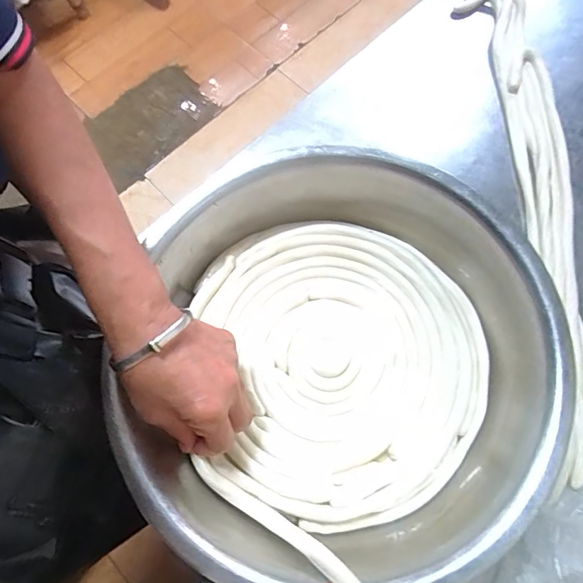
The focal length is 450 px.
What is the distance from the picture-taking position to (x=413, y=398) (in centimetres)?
39.2

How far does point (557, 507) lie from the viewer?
0.396 metres

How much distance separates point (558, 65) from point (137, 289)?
616mm

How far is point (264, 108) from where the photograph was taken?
1.622m

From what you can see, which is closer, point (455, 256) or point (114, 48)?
point (455, 256)

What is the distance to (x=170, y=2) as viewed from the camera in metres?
1.690

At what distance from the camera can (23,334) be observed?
30.7 centimetres

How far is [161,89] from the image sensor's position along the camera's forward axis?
63.71 inches

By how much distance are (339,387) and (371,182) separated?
192 millimetres

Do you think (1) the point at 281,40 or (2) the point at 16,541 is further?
(1) the point at 281,40

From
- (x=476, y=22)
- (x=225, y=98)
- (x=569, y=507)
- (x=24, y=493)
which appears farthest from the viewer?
(x=225, y=98)

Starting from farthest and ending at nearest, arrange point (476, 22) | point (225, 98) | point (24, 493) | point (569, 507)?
point (225, 98)
point (476, 22)
point (569, 507)
point (24, 493)

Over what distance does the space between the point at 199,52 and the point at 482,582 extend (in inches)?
69.71

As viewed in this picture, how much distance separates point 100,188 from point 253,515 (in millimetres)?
278

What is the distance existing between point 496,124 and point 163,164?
1.157 m

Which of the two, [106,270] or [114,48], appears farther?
[114,48]

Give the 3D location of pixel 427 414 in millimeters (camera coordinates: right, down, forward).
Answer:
(119, 108, 387)

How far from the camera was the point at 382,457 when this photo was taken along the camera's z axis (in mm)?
383

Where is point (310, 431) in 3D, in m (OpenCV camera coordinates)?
(0.017, 0.122, 0.392)

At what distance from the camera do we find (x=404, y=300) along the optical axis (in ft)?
1.380

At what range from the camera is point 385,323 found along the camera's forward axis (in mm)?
415

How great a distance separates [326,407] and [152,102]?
1529 mm

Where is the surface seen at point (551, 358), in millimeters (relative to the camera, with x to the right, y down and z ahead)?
(203, 52, 341)
